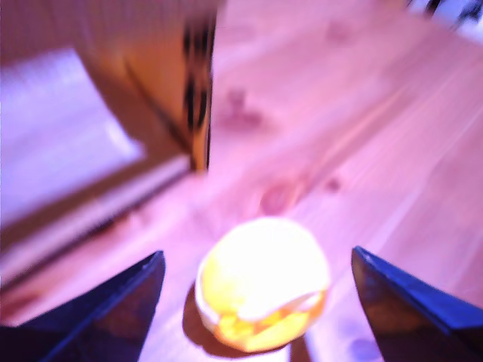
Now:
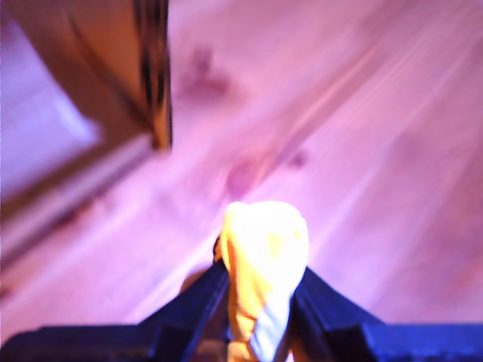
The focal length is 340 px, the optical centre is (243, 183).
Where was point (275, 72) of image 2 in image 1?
[306, 108]
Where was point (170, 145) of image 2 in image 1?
[206, 167]
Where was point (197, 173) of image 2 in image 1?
[231, 193]
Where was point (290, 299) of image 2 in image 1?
moved
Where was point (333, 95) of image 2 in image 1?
[364, 129]
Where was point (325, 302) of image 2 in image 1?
on the gripper
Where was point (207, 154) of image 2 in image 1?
[241, 176]
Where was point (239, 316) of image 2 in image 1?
moved
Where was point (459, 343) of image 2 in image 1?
on the gripper
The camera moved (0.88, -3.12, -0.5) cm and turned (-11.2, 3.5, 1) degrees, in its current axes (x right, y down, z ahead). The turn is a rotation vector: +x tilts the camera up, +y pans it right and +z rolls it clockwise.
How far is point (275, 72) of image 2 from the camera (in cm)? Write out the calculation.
Match in image 1: (306, 108)
Lens distortion: small
Corrected for the turn = (306, 108) rotated by (11.2, -3.5, -1) degrees = (286, 34)
Shift in y = 34 - 72 = -38 px
Pixels from centre = 34 - 183 = -149 px
Depth = (focal length * move down - pixels from centre * move ahead) / shift = (340 * (-3.12) - (-149) * (-0.5)) / (-38) = (-1060.8 - 74.5) / (-38) = -1135.3 / (-38) = 29.9 cm
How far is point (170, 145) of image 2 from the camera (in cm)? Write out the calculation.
Match in image 1: (206, 167)
Lens distortion: small
Corrected for the turn = (206, 167) rotated by (11.2, -3.5, -1) degrees = (182, 99)
Shift in y = 99 - 145 = -46 px
Pixels from centre = 99 - 183 = -84 px
Depth = (focal length * move down - pixels from centre * move ahead) / shift = (340 * (-3.12) - (-84) * (-0.5)) / (-46) = (-1060.8 - 42) / (-46) = -1102.8 / (-46) = 24.0 cm
